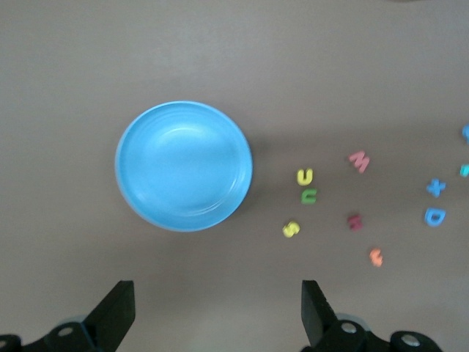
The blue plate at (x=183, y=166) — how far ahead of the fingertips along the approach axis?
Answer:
approx. 0.279 m
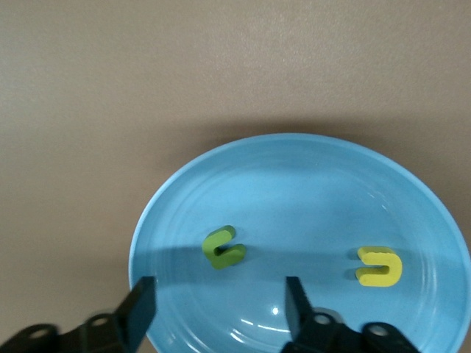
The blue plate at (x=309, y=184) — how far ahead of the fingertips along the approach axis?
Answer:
approx. 0.007 m
